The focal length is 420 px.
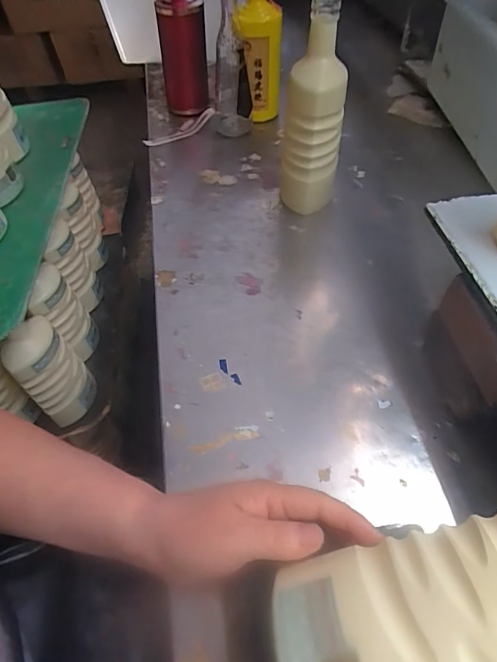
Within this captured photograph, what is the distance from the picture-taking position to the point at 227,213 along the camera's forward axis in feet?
2.018

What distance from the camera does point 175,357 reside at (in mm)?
464

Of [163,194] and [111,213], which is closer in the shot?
[163,194]

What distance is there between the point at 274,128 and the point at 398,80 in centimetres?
27.8

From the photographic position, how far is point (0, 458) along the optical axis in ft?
1.002

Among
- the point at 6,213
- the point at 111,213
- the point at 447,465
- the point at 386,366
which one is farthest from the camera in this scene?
the point at 111,213

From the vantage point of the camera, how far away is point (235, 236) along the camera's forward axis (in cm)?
58.6

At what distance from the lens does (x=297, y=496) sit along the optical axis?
27.5 cm

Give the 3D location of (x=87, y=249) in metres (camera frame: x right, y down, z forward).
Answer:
(-0.305, -0.154, 0.790)

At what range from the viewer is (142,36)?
28.07 inches

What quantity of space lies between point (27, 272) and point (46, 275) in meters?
0.140

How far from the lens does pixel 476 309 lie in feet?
1.221

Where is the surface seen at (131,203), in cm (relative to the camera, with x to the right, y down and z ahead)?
(-41.5, -45.2, 148.4)

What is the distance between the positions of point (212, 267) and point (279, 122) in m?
0.387

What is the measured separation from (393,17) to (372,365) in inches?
33.70

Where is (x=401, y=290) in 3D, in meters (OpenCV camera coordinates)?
(0.189, -0.050, 0.524)

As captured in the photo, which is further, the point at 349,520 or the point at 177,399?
the point at 177,399

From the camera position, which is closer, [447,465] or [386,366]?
[447,465]

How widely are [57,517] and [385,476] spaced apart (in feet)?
0.905

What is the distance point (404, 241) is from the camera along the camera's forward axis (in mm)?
568

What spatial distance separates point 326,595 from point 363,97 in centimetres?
75.9

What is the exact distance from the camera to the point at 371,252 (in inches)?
22.22

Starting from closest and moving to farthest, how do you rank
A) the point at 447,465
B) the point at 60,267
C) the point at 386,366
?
the point at 447,465
the point at 386,366
the point at 60,267
